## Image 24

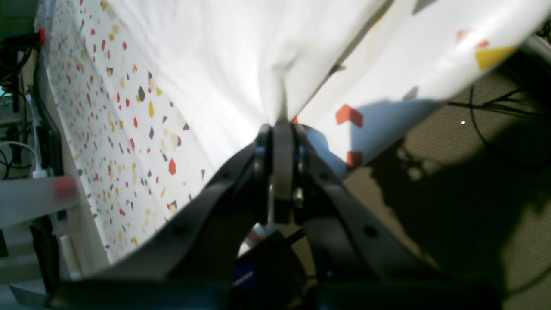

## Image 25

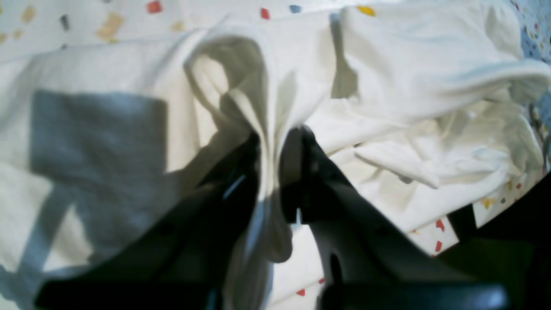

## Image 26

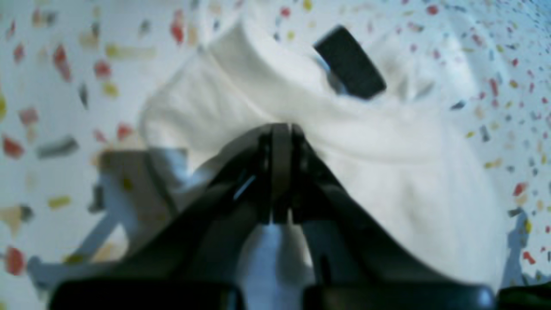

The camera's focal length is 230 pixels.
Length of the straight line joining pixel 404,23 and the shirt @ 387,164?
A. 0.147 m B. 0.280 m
A
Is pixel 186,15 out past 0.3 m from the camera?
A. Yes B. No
B
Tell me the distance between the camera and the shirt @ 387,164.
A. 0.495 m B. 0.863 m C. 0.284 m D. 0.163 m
D
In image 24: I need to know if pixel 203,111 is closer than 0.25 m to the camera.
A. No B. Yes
B
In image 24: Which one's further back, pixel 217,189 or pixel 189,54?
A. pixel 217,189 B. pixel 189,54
B
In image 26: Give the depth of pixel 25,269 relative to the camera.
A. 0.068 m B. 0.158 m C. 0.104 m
C
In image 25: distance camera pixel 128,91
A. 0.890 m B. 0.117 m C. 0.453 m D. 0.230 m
B
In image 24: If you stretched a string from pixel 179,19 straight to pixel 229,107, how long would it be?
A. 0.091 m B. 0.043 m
A
